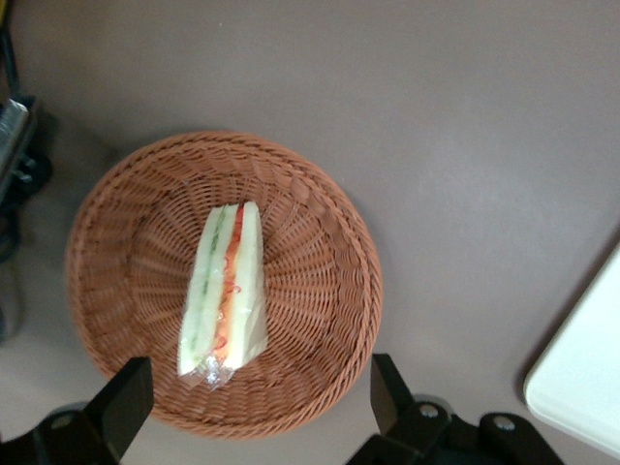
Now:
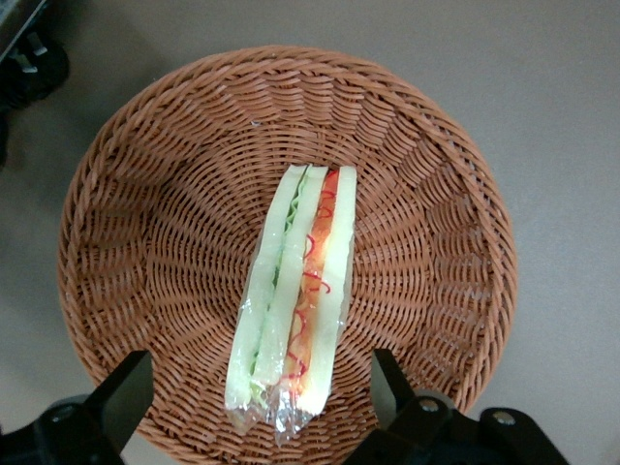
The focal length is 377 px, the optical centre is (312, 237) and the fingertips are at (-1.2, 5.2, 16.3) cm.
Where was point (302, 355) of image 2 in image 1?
[224, 333]
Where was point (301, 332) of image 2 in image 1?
[222, 320]
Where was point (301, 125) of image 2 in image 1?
[217, 177]
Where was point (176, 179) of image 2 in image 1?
[140, 231]
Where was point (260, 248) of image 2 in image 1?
[194, 270]
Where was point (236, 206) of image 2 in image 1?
[185, 242]
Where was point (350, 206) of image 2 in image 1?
[252, 230]
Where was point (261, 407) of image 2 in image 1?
[202, 369]
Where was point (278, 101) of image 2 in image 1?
[194, 166]
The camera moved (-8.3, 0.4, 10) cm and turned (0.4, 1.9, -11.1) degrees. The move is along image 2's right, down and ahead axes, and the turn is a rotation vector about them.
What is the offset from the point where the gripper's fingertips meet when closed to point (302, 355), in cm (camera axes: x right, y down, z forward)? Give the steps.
Same point in image 1: (224, 333)
Lens distortion: small
With the camera's turn undone = (224, 333) rotated by (-0.4, -1.9, 11.1) degrees = (193, 317)
Parallax in x = 193 - 302 = -109 px
Pixels from centre = 193 - 312 = -119 px
Depth = (focal length · move right - pixels from centre · move ahead) / parallax = (377 · (-8.3) - (-119) · 10) / (-109) = (-3129.1 - (-1190)) / (-109) = -1939.1 / (-109) = 17.8 cm
Right of the camera = (x - centre x) · depth / focal length = (302 - 312) · 17.8 / 377 = -0.5 cm
Down from the camera = (y - centre y) · depth / focal length = (355 - 237) · 17.8 / 377 = 5.6 cm
Offset = (right, down, depth) - fingertips = (-0.5, 5.6, 17.8) - (-1.2, 5.2, 16.3) = (0.7, 0.4, 1.5) cm
Would the fingertips close on that exact spot? maybe
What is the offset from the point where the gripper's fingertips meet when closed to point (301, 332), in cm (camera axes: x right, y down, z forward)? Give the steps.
Same point in image 1: (222, 320)
Lens distortion: small
With the camera's turn undone = (222, 320) rotated by (-0.4, -1.9, 11.1) degrees = (194, 303)
Parallax in x = 194 - 301 = -107 px
Pixels from centre = 194 - 312 = -118 px
Depth = (focal length · move right - pixels from centre · move ahead) / parallax = (377 · (-8.3) - (-118) · 10) / (-107) = (-3129.1 - (-1180)) / (-107) = -1949.1 / (-107) = 18.2 cm
Right of the camera = (x - centre x) · depth / focal length = (301 - 312) · 18.2 / 377 = -0.5 cm
Down from the camera = (y - centre y) · depth / focal length = (332 - 237) · 18.2 / 377 = 4.6 cm
Offset = (right, down, depth) - fingertips = (-0.5, 4.6, 18.2) - (-1.2, 5.2, 16.3) = (0.7, -0.6, 1.9) cm
Would the fingertips close on that exact spot? no
